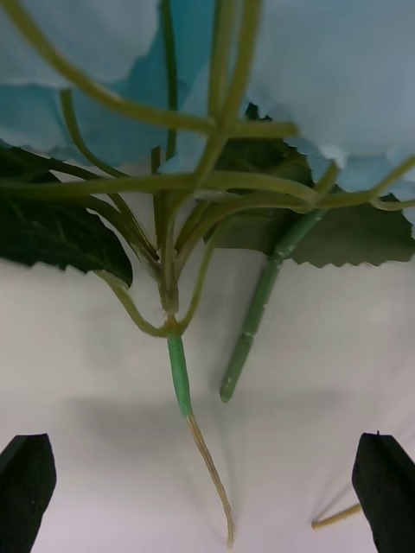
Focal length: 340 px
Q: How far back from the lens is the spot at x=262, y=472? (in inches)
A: 6.4 inches
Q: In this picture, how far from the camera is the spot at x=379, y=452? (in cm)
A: 9.4 centimeters
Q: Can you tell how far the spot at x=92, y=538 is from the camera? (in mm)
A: 177 millimeters
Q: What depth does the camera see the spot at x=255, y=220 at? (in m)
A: 0.105 meters
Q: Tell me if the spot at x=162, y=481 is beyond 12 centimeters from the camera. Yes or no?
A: Yes
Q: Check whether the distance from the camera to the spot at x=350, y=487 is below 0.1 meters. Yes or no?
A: No
